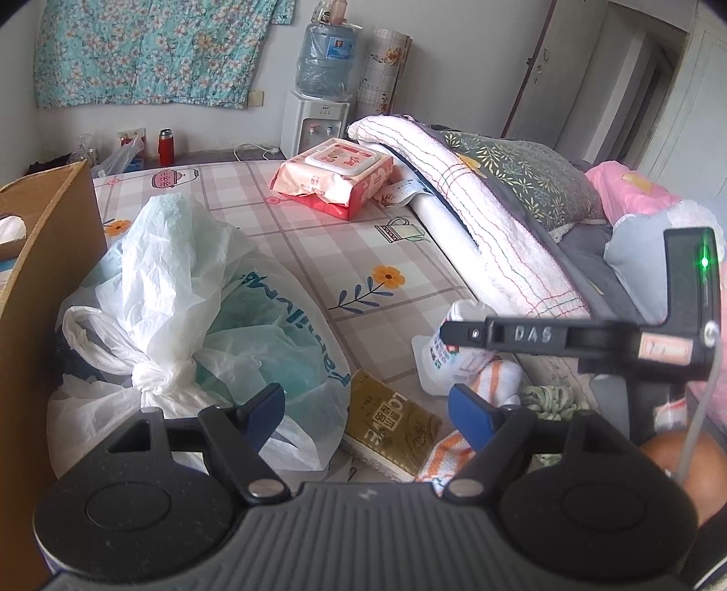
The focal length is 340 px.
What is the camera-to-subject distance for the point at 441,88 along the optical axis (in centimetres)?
173.1

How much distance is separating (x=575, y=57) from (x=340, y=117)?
2.007m

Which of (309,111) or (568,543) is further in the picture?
(309,111)

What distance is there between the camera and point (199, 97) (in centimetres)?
132.6

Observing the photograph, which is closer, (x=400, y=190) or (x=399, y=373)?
(x=399, y=373)

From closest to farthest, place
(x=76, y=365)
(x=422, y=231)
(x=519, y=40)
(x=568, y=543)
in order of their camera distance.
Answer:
(x=568, y=543) → (x=76, y=365) → (x=422, y=231) → (x=519, y=40)

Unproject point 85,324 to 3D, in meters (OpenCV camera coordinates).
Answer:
(-0.161, 0.008, 0.145)

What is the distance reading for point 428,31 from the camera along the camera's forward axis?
141.4cm

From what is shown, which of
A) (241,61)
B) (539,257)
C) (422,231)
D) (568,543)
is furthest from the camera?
(241,61)

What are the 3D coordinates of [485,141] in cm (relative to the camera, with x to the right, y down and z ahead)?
(21.3, -30.6, 53.6)

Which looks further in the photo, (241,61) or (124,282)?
(241,61)

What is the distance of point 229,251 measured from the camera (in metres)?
0.215

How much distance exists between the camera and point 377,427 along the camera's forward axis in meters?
0.212

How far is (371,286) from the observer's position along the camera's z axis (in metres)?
0.350

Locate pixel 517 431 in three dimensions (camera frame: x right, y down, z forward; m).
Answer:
(0.040, 0.032, 0.080)

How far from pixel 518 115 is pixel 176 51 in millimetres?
2202

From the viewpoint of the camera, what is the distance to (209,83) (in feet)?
4.245

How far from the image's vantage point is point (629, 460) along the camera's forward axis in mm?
55

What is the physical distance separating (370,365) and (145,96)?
1.800 meters

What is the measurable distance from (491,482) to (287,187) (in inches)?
16.59

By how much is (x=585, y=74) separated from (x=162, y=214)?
3.205 metres

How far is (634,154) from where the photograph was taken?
2674 mm

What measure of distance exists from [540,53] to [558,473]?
260.9cm
